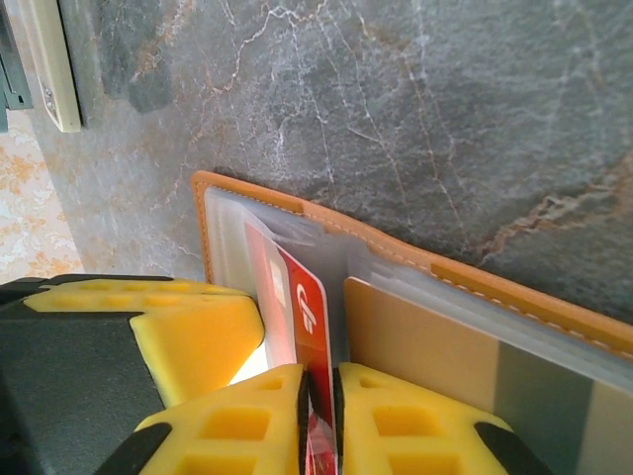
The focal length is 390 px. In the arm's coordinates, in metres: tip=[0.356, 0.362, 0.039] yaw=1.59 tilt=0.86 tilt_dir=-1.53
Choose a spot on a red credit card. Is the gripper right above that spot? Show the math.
Red credit card: at (309, 308)
Going straight down, the gripper lands at: (322, 379)
Offset right in the picture ~ -0.002 m
Offset up in the picture ~ 0.021 m
Picture right, in the arm's axes = (cos(yaw), sin(yaw)) = (cos(1.59), sin(1.59)) = (-0.019, 1.000)
Picture up, in the arm's axes = (-sin(yaw), cos(yaw)) = (-1.000, -0.019)
Move = offset right * picture right + offset up * picture up = -0.002 * (-0.019, 1.000) + 0.021 * (-1.000, -0.019) = (-0.021, -0.002) m
New position = tip + move = (0.356, 0.362) + (-0.021, -0.002) = (0.335, 0.360) m
Distance to move = sqrt((-0.021)**2 + (-0.002)**2) = 0.021 m
Lined up (within 0.02 m)? 0.021 >= 0.02, so no
